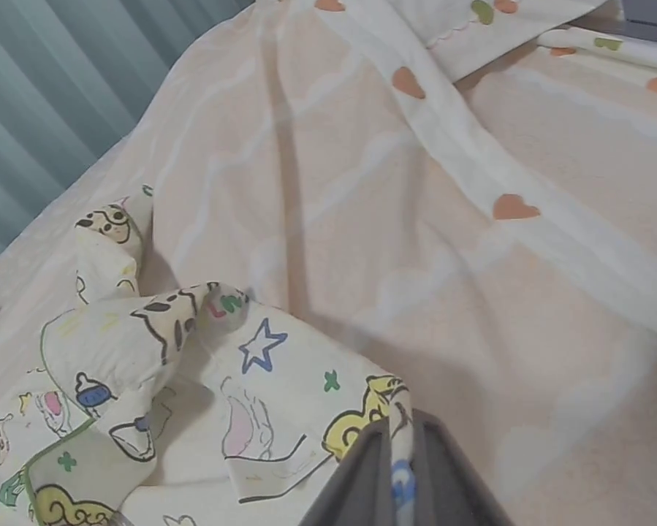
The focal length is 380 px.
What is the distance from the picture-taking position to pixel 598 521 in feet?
0.26

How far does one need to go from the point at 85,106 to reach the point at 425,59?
1.46 m

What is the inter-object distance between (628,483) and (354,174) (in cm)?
17.6

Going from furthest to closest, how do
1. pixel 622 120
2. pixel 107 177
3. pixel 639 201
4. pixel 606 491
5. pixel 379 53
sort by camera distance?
1. pixel 107 177
2. pixel 379 53
3. pixel 622 120
4. pixel 639 201
5. pixel 606 491

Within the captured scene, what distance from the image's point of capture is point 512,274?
0.444 feet

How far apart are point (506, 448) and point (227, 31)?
0.58 m

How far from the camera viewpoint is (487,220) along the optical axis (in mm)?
159

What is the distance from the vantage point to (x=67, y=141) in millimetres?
1255

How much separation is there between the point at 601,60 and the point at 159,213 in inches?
13.72

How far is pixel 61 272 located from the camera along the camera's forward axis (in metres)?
0.48

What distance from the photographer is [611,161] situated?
156mm

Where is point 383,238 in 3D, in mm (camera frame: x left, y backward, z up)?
(-25, -172, 11)

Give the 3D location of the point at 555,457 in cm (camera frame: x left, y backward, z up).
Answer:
(-6.5, -9.4, -6.1)

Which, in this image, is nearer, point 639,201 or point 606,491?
point 606,491

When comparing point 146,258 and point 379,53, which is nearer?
point 379,53

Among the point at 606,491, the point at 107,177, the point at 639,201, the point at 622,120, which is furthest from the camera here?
the point at 107,177

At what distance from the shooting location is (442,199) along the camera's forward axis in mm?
172

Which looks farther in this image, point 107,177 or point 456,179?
point 107,177

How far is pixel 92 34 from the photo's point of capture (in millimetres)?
1099

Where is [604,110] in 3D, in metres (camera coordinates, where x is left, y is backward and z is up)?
(-0.164, -0.177, 0.090)

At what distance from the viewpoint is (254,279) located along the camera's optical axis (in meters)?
0.20

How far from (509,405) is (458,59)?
249mm

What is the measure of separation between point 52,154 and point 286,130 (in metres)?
1.49
